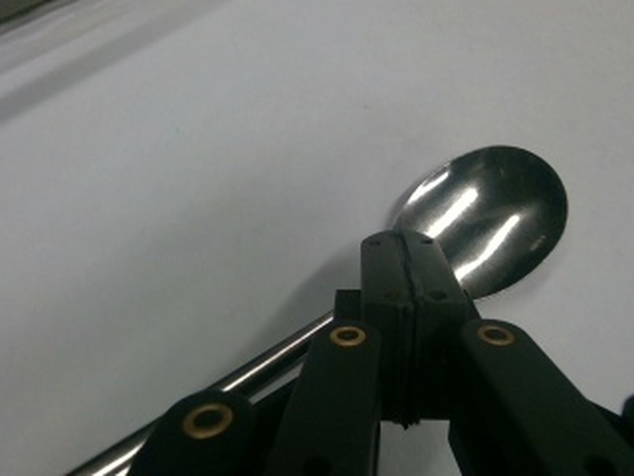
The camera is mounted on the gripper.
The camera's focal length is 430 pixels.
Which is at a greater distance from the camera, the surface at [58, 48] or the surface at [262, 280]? surface at [58, 48]
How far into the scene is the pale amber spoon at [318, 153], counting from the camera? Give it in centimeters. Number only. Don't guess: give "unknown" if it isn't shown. unknown
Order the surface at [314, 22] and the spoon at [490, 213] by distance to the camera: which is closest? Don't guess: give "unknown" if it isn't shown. spoon at [490, 213]
